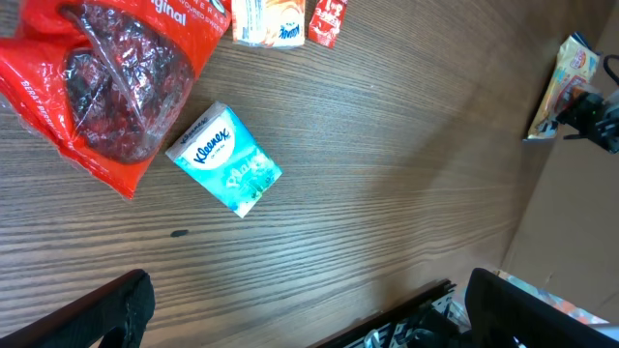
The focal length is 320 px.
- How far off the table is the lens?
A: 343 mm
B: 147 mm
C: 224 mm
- C: 224 mm
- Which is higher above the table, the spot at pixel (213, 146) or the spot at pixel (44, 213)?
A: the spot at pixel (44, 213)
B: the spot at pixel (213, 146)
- B: the spot at pixel (213, 146)
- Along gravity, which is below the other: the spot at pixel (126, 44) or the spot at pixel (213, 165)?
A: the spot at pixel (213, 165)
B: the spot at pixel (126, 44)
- A: the spot at pixel (213, 165)
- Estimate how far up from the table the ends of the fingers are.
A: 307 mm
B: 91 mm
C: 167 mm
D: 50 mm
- C: 167 mm
